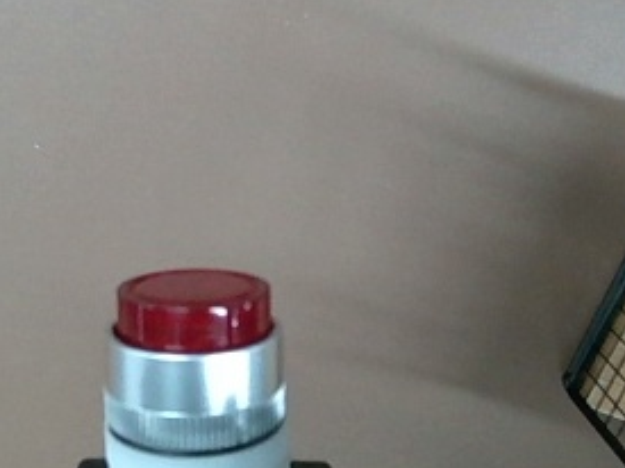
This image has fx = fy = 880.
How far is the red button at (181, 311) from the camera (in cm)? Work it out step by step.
Actual span ≈ 2.3 cm
Edge pixels: (119, 311), (269, 311)
Span in the image = 269 − 119 = 150 px
Depth = focal length × actual span / span in the image = 880 × 2.3 / 150 = 13.5 cm
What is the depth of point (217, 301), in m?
0.130
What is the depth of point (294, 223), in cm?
45.9
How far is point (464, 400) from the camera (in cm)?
48.6
